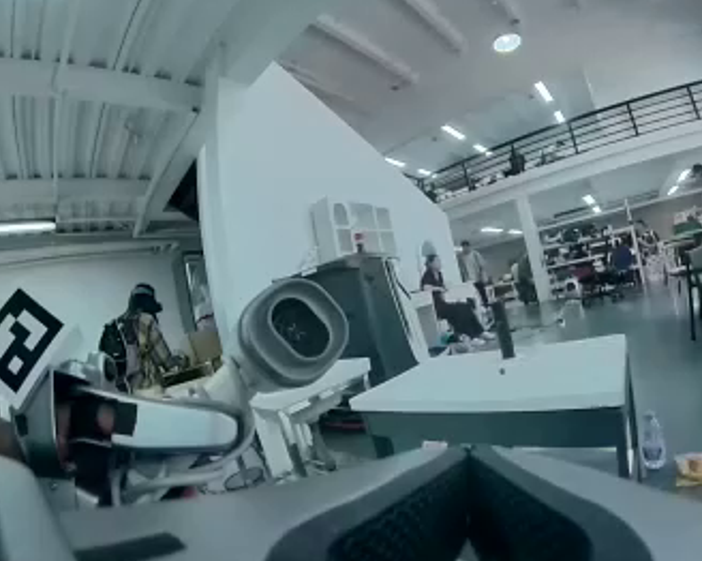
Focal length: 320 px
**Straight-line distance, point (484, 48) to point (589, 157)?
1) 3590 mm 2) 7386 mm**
1

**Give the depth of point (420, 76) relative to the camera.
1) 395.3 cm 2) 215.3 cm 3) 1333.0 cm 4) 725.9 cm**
4

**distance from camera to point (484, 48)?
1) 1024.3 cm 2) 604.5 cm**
2

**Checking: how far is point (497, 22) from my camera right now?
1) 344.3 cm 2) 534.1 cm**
2

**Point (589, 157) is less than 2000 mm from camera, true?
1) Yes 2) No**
2

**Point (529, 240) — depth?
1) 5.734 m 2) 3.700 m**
1

